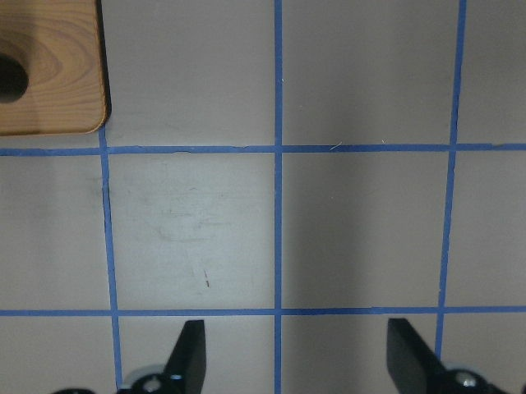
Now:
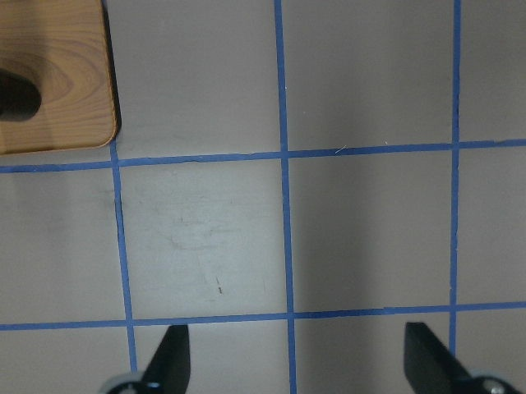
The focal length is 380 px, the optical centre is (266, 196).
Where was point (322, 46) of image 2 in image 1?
[322, 38]
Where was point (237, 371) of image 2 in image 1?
[221, 365]
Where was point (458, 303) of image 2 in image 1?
[446, 305]
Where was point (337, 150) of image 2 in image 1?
[332, 147]
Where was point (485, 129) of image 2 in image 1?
[483, 131]
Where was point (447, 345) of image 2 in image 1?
[431, 344]
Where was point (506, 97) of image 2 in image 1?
[507, 99]
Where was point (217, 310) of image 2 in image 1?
[203, 304]
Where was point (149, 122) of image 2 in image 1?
[140, 109]
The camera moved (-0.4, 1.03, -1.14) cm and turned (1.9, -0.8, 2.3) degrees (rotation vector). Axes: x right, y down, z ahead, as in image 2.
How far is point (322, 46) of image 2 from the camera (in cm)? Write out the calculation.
Same point in image 1: (322, 38)
Lens distortion: small
Without the rotation = (322, 38) rotated by (-1.9, 0.8, -2.3) degrees = (321, 50)
Shift in y = 50 - 46 = 4 px, too small to triangulate
Estimated depth ≈ 52.2 cm
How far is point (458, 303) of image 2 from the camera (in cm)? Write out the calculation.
Same point in image 1: (446, 305)
Lens distortion: small
Without the rotation = (446, 305) rotated by (-1.9, 0.8, -2.3) degrees = (459, 312)
Shift in y = 312 - 303 = 9 px, too small to triangulate
Estimated depth ≈ 56.3 cm
